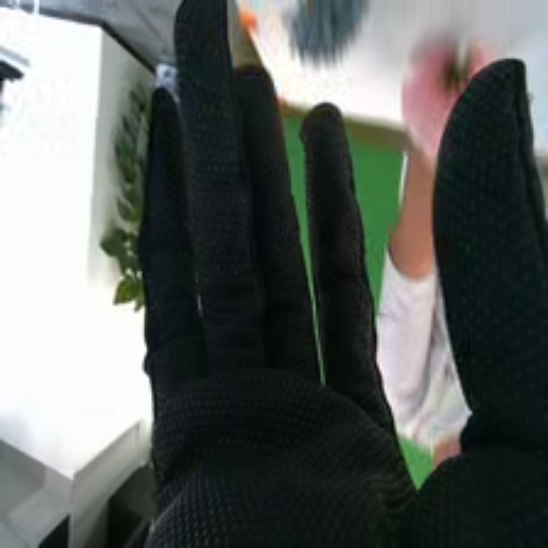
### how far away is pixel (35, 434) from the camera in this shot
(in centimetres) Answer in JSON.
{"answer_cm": 247.0}

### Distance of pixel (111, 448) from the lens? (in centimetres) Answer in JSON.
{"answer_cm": 277.8}

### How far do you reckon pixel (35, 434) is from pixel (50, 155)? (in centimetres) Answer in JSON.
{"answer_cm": 142.3}

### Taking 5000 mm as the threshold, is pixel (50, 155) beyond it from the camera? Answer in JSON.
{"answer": false}

